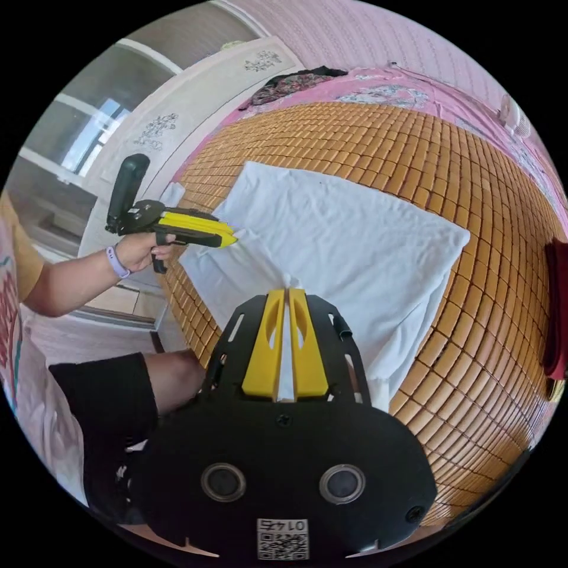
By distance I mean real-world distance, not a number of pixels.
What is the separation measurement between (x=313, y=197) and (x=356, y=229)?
4.11 inches

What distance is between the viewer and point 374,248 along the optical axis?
0.679 ft

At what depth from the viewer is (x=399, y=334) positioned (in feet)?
0.526

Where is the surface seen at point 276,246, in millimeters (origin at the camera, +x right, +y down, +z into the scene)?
(-16, -76, 278)

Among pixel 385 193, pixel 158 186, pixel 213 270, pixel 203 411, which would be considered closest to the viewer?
pixel 203 411

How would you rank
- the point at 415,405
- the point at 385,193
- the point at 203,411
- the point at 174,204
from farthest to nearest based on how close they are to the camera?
the point at 174,204 > the point at 385,193 > the point at 415,405 > the point at 203,411

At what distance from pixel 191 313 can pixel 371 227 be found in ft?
1.280

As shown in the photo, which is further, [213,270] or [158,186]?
[158,186]

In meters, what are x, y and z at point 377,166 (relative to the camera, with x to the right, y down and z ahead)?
(0.173, -0.232, 0.231)

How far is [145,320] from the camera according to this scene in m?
1.332

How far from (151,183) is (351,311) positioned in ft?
4.182

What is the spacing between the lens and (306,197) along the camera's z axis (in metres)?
0.276

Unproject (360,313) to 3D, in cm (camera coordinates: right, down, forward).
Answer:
(9.5, 2.9, 19.6)

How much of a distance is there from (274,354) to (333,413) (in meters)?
0.036

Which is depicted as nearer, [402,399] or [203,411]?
[203,411]

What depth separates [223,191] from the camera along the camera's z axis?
411 millimetres

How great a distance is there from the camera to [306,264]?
9.71 inches

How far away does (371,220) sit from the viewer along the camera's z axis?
21.6 cm

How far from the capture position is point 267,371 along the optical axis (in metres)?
0.065

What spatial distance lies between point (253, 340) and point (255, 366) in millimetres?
15

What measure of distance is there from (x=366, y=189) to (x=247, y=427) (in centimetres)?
32.2

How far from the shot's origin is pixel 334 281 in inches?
8.72

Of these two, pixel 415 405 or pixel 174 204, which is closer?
pixel 415 405
